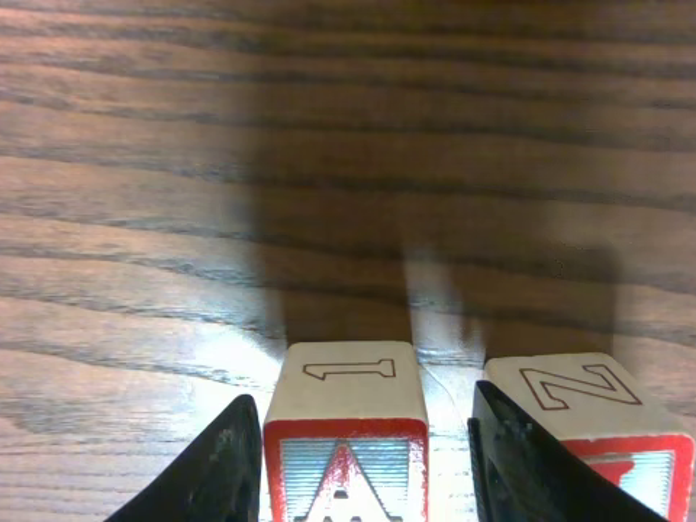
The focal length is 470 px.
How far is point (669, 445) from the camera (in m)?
0.082
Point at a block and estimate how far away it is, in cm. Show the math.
Position in the image: (347, 425)
Opposite edges: (264, 431), (427, 431)
Span in the image = 427 − 264 = 163 px
True span ≈ 2.8 cm
Distance = focal length × true span ÷ span in the image = 470 × 2.8 ÷ 163 = 8.1 cm
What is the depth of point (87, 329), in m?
0.111
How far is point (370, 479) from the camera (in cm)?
8.3
